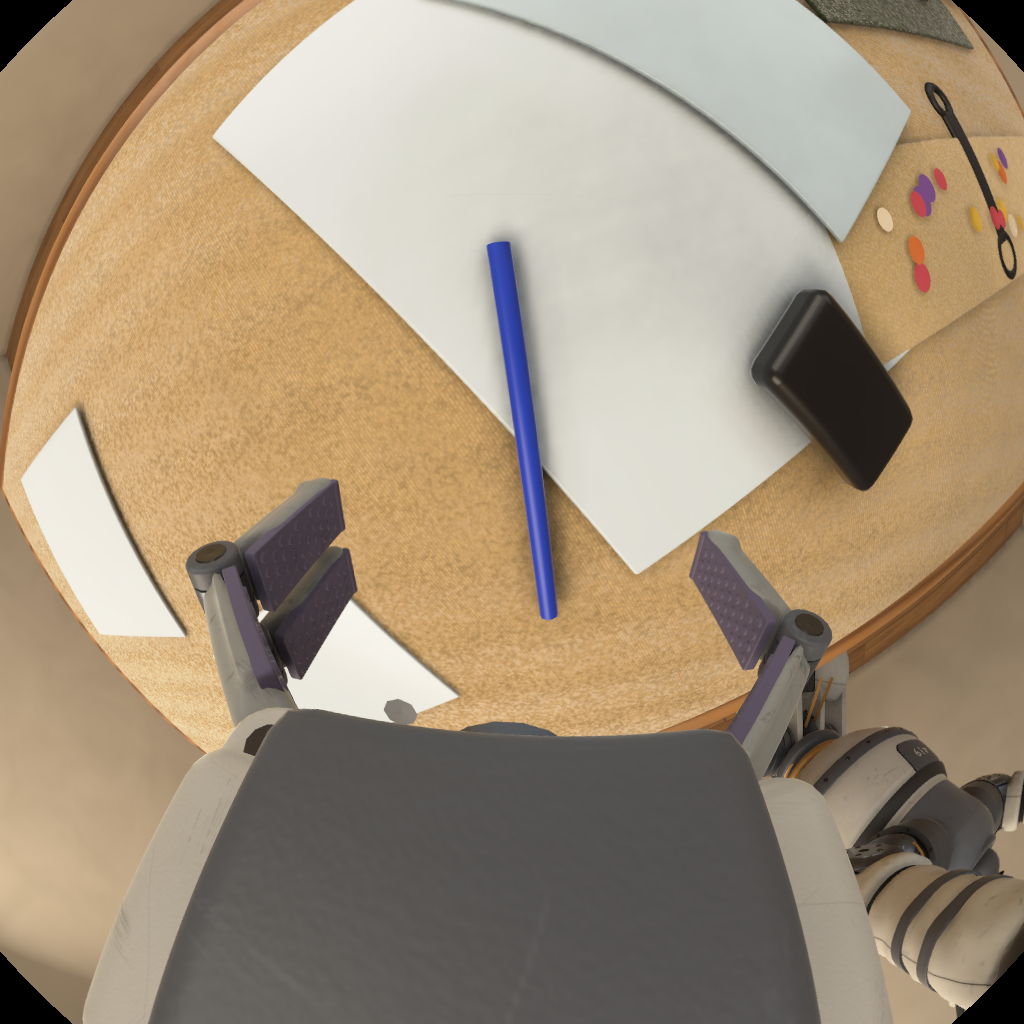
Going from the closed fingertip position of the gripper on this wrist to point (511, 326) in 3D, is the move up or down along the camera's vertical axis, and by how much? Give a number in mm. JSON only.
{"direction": "up", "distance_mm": 101}

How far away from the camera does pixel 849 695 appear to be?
1.28 m

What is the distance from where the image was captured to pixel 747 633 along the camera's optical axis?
9.2cm

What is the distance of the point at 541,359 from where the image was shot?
198 mm

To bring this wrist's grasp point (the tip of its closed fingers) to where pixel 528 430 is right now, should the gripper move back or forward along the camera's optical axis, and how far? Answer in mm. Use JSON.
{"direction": "forward", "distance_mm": 71}

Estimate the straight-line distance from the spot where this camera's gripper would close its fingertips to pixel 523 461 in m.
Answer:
0.09

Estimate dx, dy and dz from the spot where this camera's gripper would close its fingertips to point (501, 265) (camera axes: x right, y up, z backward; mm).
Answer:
(-8, 128, -36)

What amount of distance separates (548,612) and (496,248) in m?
0.21

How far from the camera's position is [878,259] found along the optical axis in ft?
0.48

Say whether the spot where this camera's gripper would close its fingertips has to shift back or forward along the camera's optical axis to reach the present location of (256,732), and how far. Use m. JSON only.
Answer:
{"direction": "back", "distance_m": 0.092}

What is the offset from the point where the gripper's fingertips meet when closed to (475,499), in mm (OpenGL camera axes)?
(-24, 19, -107)

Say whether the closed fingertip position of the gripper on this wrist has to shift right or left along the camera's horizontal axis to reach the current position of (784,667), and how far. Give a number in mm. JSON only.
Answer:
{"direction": "right", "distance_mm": 56}

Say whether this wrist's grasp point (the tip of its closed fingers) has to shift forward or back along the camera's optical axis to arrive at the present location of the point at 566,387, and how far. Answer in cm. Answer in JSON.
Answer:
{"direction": "forward", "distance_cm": 7.2}

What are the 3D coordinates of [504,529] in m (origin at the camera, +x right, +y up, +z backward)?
(-0.005, -0.011, -0.247)

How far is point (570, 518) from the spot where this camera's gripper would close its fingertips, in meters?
0.11

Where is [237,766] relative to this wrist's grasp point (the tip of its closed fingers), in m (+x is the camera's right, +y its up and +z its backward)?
(-0.035, -0.018, 0.099)

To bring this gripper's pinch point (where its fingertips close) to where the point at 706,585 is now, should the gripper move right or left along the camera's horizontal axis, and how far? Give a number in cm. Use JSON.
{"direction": "right", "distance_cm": 5.9}

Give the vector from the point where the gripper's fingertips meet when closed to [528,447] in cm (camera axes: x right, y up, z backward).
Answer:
(0.6, 4.5, -7.5)
